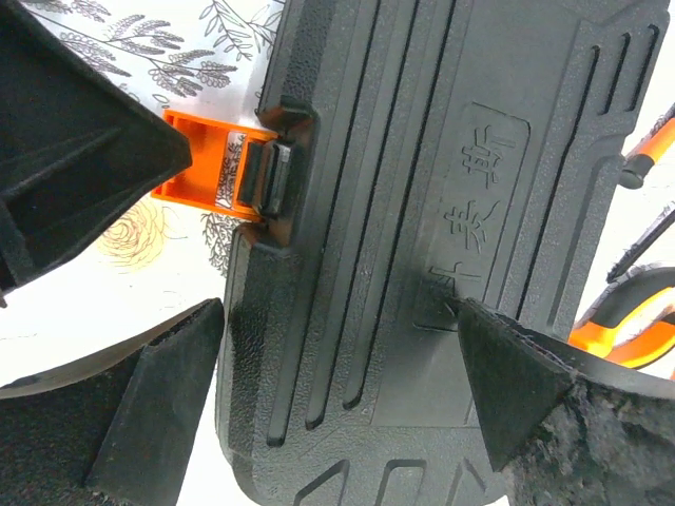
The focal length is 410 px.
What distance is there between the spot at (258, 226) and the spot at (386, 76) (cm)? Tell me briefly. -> 6.5 centimeters
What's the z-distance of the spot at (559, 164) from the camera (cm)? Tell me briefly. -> 15.1 centimeters, roughly.
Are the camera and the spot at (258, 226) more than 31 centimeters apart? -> No
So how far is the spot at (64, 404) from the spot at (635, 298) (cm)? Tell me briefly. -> ~28.8 centimeters
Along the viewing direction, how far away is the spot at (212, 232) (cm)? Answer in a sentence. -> Its depth is about 18.5 centimeters.
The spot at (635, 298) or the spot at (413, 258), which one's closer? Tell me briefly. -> The spot at (413, 258), it seems.
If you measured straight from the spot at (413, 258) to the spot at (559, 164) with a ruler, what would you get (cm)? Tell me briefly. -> Around 6.7 centimeters, point to point.
